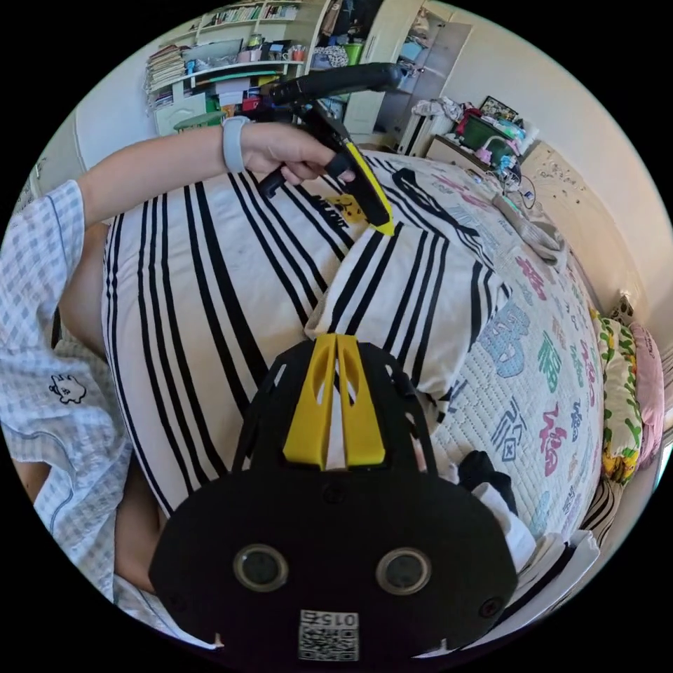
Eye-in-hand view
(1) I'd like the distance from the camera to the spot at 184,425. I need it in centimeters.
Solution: Its depth is about 11.2 cm.
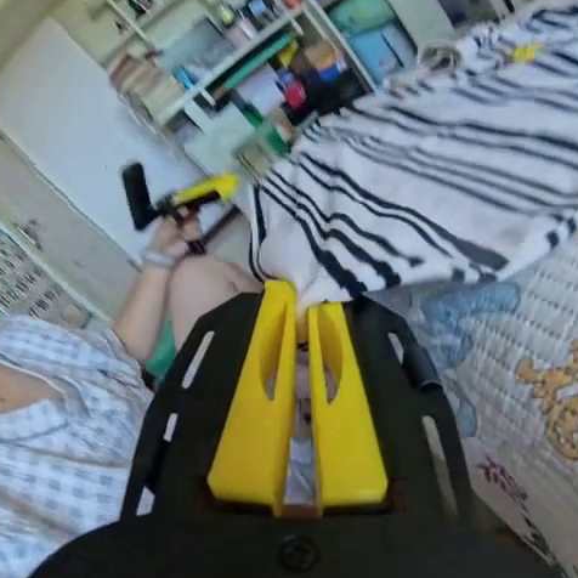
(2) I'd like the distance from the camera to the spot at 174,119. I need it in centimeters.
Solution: Its depth is about 183.3 cm.
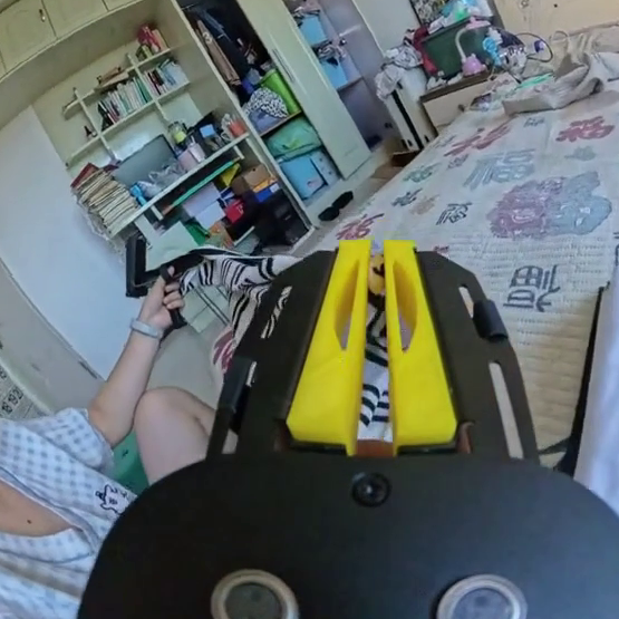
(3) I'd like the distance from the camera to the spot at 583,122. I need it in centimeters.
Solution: Its depth is about 38.8 cm.
